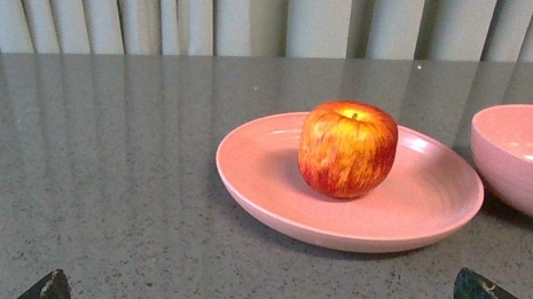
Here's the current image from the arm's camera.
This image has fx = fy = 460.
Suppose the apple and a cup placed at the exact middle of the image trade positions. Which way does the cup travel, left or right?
Right.

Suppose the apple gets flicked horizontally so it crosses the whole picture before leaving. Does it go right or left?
Left.

